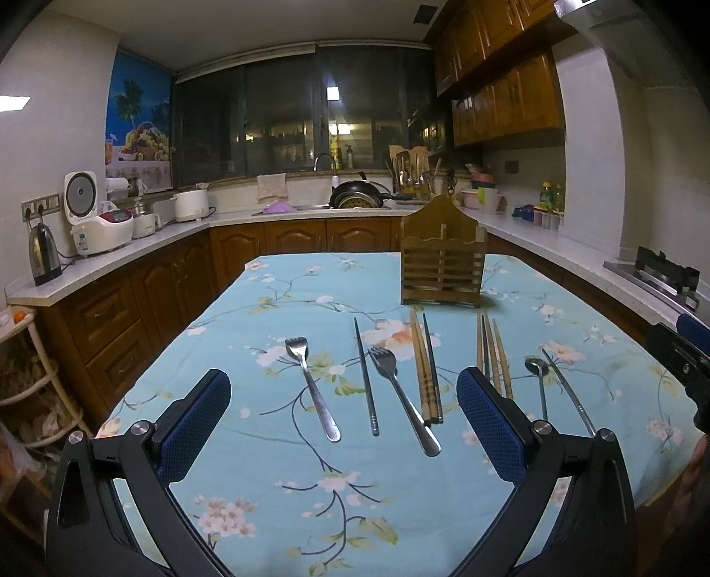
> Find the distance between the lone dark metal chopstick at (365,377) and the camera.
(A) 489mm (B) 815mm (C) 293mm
C
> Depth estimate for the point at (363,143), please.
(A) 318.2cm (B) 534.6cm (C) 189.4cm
C
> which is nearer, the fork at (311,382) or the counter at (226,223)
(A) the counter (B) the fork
B
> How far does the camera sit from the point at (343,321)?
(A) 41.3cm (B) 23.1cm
A
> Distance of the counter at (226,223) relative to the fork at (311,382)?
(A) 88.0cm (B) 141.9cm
B
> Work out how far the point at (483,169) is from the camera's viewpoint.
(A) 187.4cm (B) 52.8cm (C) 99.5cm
A
